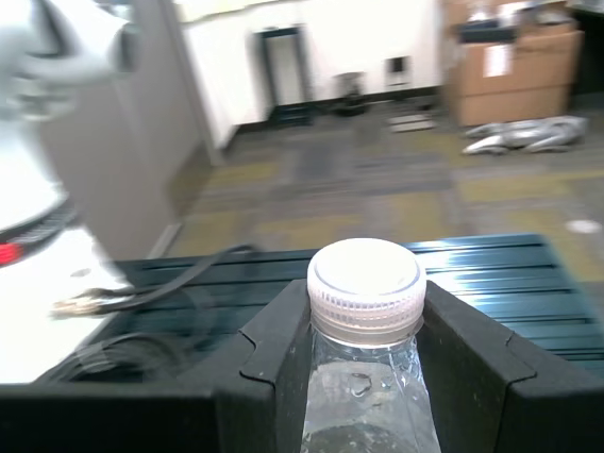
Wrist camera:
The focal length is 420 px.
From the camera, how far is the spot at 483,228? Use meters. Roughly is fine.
1.86 meters
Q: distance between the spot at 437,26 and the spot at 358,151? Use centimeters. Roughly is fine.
128 centimeters
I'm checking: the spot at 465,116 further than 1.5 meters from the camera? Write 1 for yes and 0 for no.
1
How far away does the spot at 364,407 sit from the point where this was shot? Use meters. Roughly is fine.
0.09 meters
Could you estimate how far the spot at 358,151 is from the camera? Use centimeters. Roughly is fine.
284 centimeters
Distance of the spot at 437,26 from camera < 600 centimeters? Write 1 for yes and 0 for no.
1
